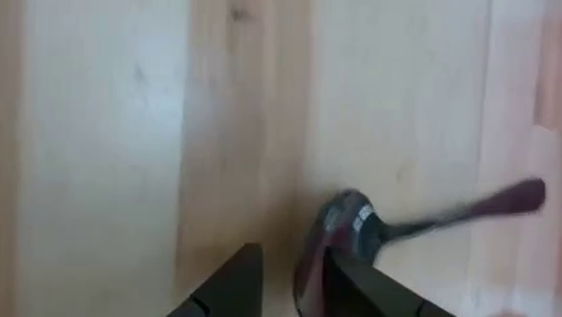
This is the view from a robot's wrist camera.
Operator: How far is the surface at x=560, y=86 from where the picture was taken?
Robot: ~8.7 in
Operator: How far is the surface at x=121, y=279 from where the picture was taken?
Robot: ~3.7 in
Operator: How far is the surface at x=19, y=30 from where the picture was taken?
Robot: ~3.2 in
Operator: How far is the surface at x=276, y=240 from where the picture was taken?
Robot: ~4.7 in
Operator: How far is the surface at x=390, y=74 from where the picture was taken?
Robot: ~5.8 in
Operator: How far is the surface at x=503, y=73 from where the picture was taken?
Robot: ~7.5 in
